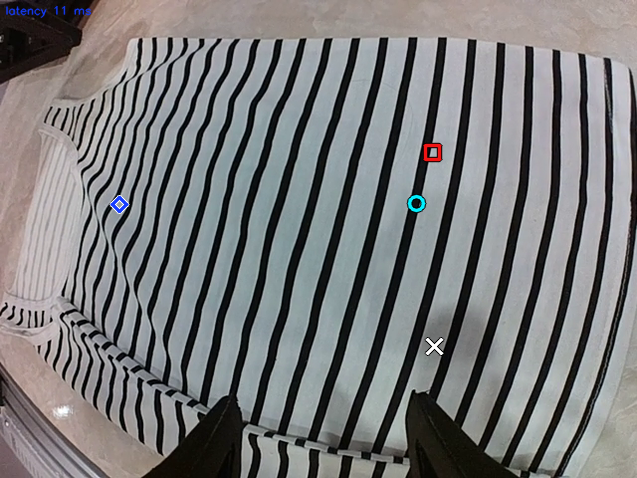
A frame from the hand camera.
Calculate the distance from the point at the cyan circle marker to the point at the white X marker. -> 7.5cm
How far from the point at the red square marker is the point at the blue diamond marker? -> 23.1cm
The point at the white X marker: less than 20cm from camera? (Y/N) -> Y
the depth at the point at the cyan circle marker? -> 17.4cm
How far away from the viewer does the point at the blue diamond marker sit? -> 23.8cm
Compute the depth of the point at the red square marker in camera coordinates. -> 17.4cm
